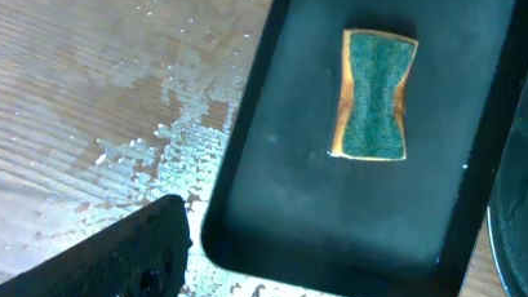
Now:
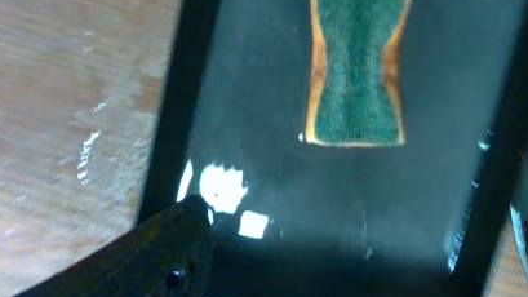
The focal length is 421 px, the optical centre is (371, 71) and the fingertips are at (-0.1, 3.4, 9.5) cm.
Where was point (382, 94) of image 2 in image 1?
[392, 122]
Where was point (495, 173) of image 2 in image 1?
[472, 188]
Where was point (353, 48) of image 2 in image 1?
[373, 87]
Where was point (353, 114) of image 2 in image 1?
[370, 135]
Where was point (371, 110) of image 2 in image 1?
[383, 133]
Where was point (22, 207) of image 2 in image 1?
[107, 198]
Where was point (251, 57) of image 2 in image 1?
[294, 91]
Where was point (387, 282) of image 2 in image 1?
[388, 276]
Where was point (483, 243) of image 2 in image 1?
[462, 245]
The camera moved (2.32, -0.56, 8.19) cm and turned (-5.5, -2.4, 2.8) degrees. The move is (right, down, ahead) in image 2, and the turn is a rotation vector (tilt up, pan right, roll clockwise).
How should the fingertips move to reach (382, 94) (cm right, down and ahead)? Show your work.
Same point in image 1: (392, 122)
Lens distortion: small
Without the rotation = (392, 122) rotated by (5.5, 2.4, -2.8) degrees = (411, 80)
Shift in x = 411 - 382 = 29 px
Pixels from centre = 411 - 371 = 40 px
Depth = (focal length * move right - pixels from centre * move ahead) / shift = (421 * 2.32 - 40 * 8.19) / 29 = (976.72 - 327.6) / 29 = 649.12 / 29 = 22.4 cm
Right of the camera = (x - centre x) * depth / focal length = (382 - 371) * 22.4 / 421 = 0.6 cm
Down from the camera = (y - centre y) * depth / focal length = (94 - 71) * 22.4 / 421 = 1.2 cm
From the fingertips = (right, down, depth) - fingertips = (0.6, 1.2, 22.4) - (-0.1, 3.4, 9.5) = (0.7, -2.2, 12.9) cm
Is that point where the fingertips would close? no
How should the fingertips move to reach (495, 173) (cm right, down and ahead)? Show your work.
Same point in image 1: (472, 188)
Lens distortion: small
Without the rotation = (472, 188) rotated by (5.5, 2.4, -2.8) degrees = (493, 141)
Shift in y = 141 - 173 = -32 px
Pixels from centre = 141 - 71 = 70 px
Depth = (focal length * move down - pixels from centre * move ahead) / shift = (421 * (-0.56) - 70 * 8.19) / (-32) = (-235.76 - 573.3) / (-32) = -809.06 / (-32) = 25.3 cm
Right of the camera = (x - centre x) * depth / focal length = (495 - 371) * 25.3 / 421 = 7.5 cm
Down from the camera = (y - centre y) * depth / focal length = (173 - 71) * 25.3 / 421 = 6.1 cm
From the fingertips = (right, down, depth) - fingertips = (7.5, 6.1, 25.3) - (-0.1, 3.4, 9.5) = (7.6, 2.7, 15.8) cm
Is that point where the fingertips would close? no
